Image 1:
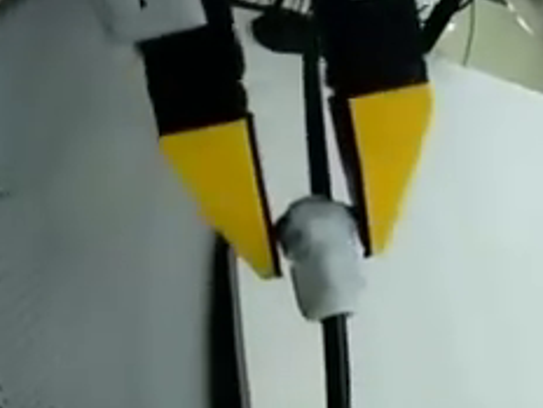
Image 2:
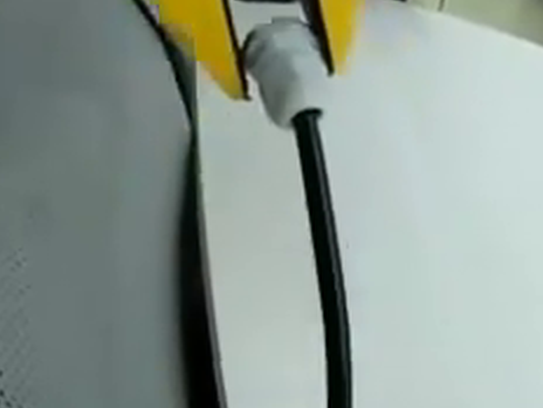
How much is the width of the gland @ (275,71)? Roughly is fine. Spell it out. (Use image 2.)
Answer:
two centimetres
